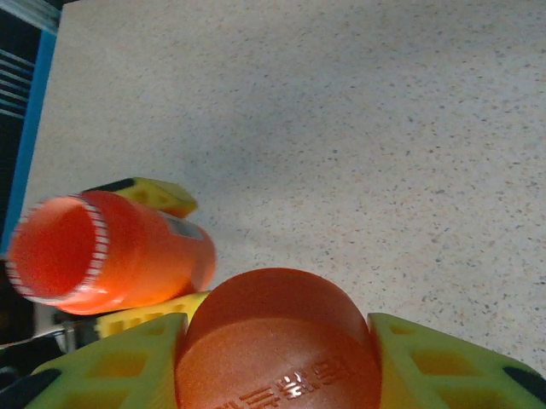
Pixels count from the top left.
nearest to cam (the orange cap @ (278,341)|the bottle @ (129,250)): the orange cap
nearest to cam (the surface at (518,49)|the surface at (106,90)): the surface at (518,49)
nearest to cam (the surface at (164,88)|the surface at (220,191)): the surface at (220,191)
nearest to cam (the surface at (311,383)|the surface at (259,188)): the surface at (311,383)
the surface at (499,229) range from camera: 27.4 centimeters
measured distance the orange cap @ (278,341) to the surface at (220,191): 35.1 centimeters
